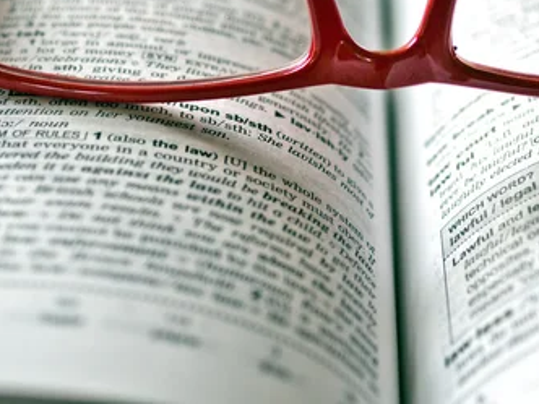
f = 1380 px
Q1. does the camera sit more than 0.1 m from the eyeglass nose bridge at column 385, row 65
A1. Yes

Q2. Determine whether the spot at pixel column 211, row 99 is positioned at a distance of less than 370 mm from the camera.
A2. Yes

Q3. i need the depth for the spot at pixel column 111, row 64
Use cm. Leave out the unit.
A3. 20.7

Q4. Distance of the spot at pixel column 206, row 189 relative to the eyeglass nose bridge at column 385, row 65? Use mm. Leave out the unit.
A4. 32

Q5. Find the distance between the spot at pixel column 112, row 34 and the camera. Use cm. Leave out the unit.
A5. 21.3

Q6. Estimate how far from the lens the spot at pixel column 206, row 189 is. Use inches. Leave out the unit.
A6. 7.5

